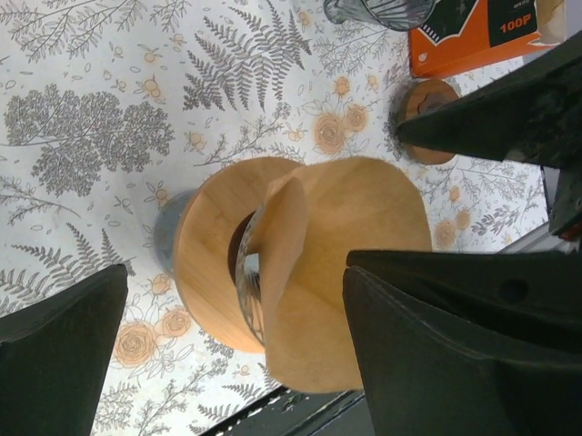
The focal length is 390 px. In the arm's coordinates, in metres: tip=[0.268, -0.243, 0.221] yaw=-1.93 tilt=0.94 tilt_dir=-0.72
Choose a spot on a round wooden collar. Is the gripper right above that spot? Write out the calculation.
Round wooden collar: at (226, 200)
Spot straight below the gripper: (179, 254)
Error right in the image ≈ 0.027 m
Error up in the image ≈ 0.030 m
Image right, in the arm's axes = (cos(yaw), sin(yaw)) = (cos(-1.93), sin(-1.93)) = (-0.352, -0.936)
Image up, in the arm's axes = (-sin(yaw), cos(yaw)) = (0.936, -0.352)
Move = error right × image right + error up × image up = 0.027 × (-0.352, -0.936) + 0.030 × (0.936, -0.352) = (0.019, -0.036) m
Target = tip + move = (0.268, -0.243) + (0.019, -0.036) = (0.287, -0.279) m
Length of the move = √(0.019² + (-0.036)²) = 0.041 m
Lined up (within 0.02 m)? 0.041 ≥ 0.02, so no
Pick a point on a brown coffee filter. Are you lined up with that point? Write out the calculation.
Brown coffee filter: at (345, 204)
Spot straight below the gripper: (179, 254)
Error right in the image ≈ 0.071 m
Error up in the image ≈ 0.027 m
Image right, in the arm's axes = (cos(yaw), sin(yaw)) = (cos(-1.93), sin(-1.93)) = (-0.352, -0.936)
Image up, in the arm's axes = (-sin(yaw), cos(yaw)) = (0.936, -0.352)
Move = error right × image right + error up × image up = 0.071 × (-0.352, -0.936) + 0.027 × (0.936, -0.352) = (0.000, -0.076) m
Target = tip + move = (0.268, -0.243) + (0.000, -0.076) = (0.268, -0.319) m
Length of the move = √(0.000² + (-0.076)²) = 0.076 m
Lined up (within 0.02 m)? 0.076 ≥ 0.02, so no
